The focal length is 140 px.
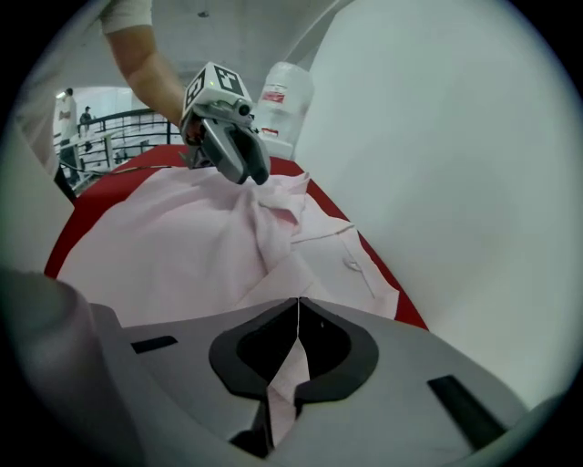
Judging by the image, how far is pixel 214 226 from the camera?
192mm

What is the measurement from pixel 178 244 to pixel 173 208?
93mm

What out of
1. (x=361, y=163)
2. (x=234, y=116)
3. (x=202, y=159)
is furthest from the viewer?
(x=361, y=163)

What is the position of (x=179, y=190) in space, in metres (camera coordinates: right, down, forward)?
(-0.246, -0.089, 0.232)

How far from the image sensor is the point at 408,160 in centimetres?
23.3

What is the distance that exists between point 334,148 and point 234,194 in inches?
16.18

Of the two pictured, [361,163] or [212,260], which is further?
[361,163]

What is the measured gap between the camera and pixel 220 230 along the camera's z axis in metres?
0.191

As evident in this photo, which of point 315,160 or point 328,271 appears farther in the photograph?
point 315,160

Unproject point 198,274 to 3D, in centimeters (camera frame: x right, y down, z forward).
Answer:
(-11.0, 4.6, 13.1)

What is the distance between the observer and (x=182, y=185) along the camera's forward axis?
243 millimetres

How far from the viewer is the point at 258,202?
28.1 cm

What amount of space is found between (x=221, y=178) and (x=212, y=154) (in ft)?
0.617

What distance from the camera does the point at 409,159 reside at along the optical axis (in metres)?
0.231

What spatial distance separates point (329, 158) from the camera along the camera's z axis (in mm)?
494

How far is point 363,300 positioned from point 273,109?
923 millimetres

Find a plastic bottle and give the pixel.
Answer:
[284,101]

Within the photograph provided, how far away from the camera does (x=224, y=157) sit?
0.130 m
